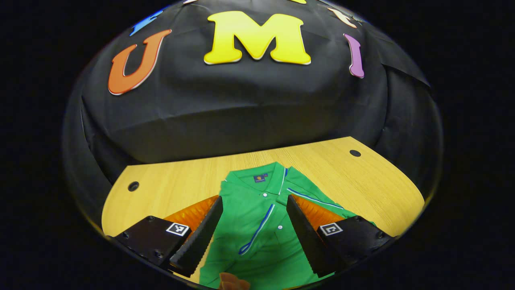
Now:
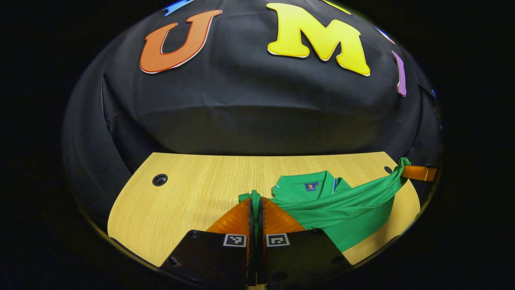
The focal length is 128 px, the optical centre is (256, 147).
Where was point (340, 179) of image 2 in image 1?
[290, 168]
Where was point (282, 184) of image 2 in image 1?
[230, 178]
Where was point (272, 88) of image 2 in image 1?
[210, 94]
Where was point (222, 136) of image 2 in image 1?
[178, 143]
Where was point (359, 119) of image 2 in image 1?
[308, 107]
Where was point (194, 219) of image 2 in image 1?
[159, 214]
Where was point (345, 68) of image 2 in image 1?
[280, 61]
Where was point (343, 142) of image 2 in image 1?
[296, 133]
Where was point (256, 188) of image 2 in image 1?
[208, 184]
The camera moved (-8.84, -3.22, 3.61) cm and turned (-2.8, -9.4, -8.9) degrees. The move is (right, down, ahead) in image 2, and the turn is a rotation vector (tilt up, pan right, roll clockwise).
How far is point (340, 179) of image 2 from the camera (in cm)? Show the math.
Match in image 1: (290, 168)
Lens distortion: too large to triangulate
Depth ≈ 28.2 cm
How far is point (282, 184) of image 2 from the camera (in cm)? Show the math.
Match in image 1: (230, 178)
Lens distortion: too large to triangulate
Depth ≈ 28.9 cm
